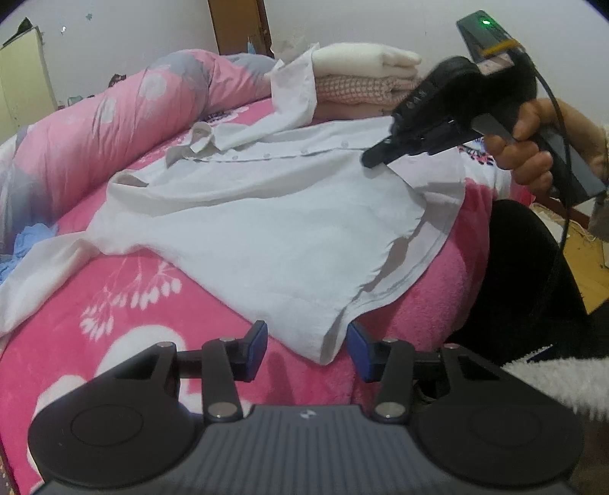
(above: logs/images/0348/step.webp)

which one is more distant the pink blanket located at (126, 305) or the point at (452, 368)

pink blanket located at (126, 305)

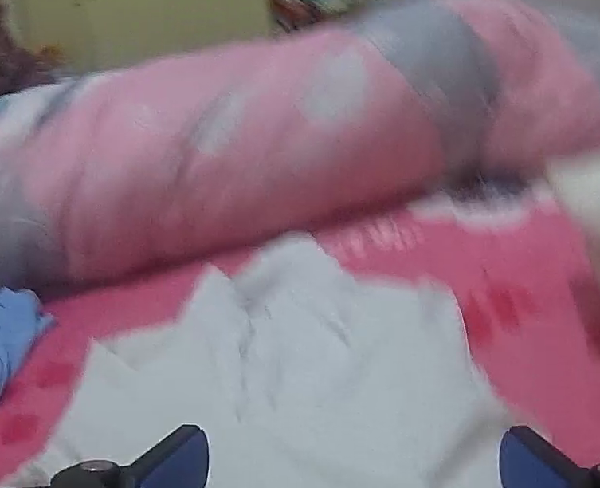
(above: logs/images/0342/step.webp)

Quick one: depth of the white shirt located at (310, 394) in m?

0.471

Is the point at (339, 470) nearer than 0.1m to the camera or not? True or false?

False.

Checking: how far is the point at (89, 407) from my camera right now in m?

0.501

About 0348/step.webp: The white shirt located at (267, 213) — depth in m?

0.289

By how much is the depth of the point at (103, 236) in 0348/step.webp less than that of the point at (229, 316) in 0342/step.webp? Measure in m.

0.283

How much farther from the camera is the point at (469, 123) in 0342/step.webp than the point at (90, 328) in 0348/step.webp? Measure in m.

0.543

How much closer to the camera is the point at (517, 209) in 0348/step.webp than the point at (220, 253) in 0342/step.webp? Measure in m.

0.501

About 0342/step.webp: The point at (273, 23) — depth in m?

2.150

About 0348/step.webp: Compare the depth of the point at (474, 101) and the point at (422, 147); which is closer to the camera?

point at (474, 101)

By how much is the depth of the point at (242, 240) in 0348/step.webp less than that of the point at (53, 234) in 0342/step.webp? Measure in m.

0.456

